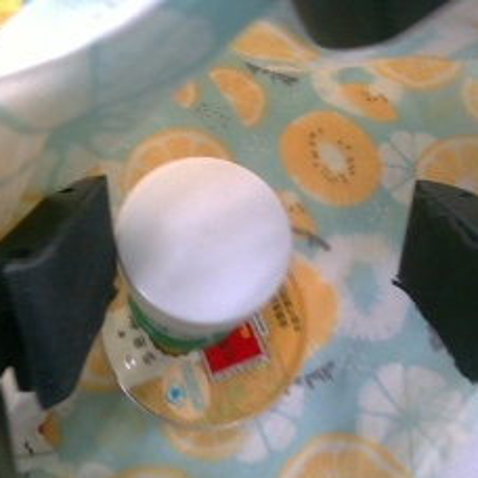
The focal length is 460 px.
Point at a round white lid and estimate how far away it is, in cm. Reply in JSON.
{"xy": [202, 229], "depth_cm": 10.5}
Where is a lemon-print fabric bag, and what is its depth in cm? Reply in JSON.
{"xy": [221, 84], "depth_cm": 21.2}
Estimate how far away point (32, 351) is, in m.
0.075
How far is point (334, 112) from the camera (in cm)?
21.7
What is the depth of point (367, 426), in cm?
17.0
